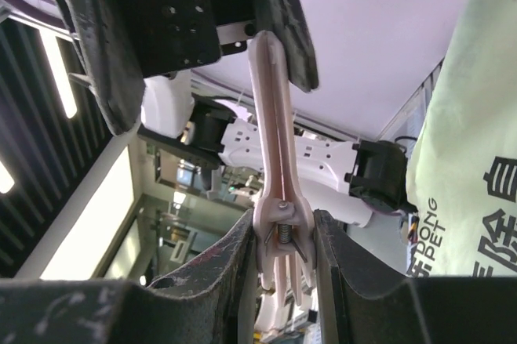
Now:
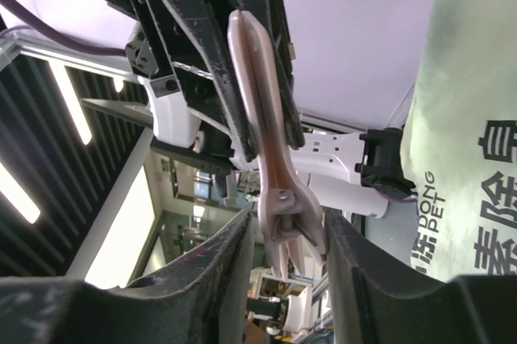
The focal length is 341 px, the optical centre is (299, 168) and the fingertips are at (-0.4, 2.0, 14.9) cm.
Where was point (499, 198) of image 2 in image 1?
[498, 236]
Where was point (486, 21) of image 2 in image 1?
[507, 56]
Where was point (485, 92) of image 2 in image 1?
[497, 127]
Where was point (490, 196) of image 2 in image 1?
[490, 232]
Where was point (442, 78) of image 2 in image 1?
[456, 108]
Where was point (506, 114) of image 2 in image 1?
[515, 153]
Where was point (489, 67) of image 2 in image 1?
[504, 103]
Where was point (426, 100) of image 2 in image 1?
[437, 127]
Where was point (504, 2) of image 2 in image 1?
out of view
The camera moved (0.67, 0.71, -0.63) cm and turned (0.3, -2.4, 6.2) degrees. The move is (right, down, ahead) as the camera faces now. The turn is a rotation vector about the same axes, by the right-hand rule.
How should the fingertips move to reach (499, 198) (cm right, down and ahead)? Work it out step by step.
Same point in image 1: (498, 236)
Lens distortion: small
With the camera's turn undone = (498, 236) rotated by (-0.3, 2.4, -6.2) degrees = (524, 216)
Shift in x = 524 − 499 = 25 px
Pixels from centre = 524 − 299 = 225 px
Depth = (focal length × move right − pixels from centre × move ahead) / shift = (341 × 0.67 − 225 × (-0.63)) / 25 = (228.47 − (-141.75)) / 25 = 370.22 / 25 = 14.8 cm
Right of the camera = (x − centre x) × depth / focal length = (499 − 299) × 14.8 / 341 = 8.7 cm
Down from the camera = (y − centre y) × depth / focal length = (198 − 168) × 14.8 / 341 = 1.3 cm
Offset = (right, down, depth) − fingertips = (8.7, 1.3, 14.8) − (-0.4, 2.0, 14.9) = (9.1, -0.7, -0.1) cm
Between the fingers? no
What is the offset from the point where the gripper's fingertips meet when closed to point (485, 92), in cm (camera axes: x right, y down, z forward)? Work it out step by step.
Same point in image 1: (497, 127)
Lens distortion: small
With the camera's turn undone = (497, 127) rotated by (-0.3, 2.4, -6.2) degrees = (511, 105)
Shift in x = 511 − 485 = 26 px
Pixels from centre = 511 − 299 = 212 px
Depth = (focal length × move right − pixels from centre × move ahead) / shift = (341 × 0.67 − 212 × (-0.63)) / 26 = (228.47 − (-133.56)) / 26 = 362.03 / 26 = 13.9 cm
Right of the camera = (x − centre x) × depth / focal length = (485 − 299) × 13.9 / 341 = 7.6 cm
Down from the camera = (y − centre y) × depth / focal length = (92 − 168) × 13.9 / 341 = -3.1 cm
Offset = (right, down, depth) − fingertips = (7.6, -3.1, 13.9) − (-0.4, 2.0, 14.9) = (8.0, -5.1, -1.0) cm
Between the fingers? no
